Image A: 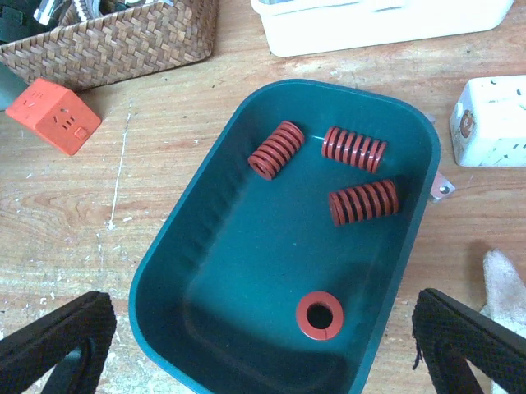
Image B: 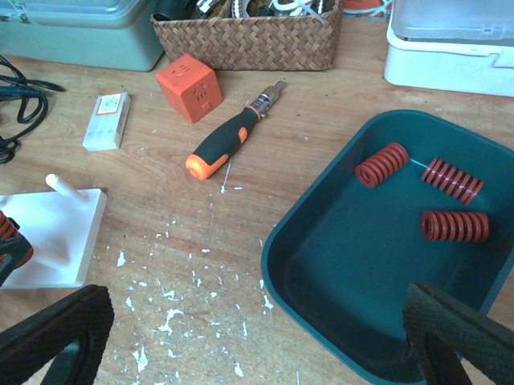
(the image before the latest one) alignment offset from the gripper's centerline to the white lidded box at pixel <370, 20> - right: 4in, up: 3in
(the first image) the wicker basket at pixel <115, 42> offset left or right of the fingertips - left: 7in
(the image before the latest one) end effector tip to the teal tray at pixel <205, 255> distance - 8in
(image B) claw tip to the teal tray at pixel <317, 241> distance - 10in
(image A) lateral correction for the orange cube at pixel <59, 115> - left: 9in
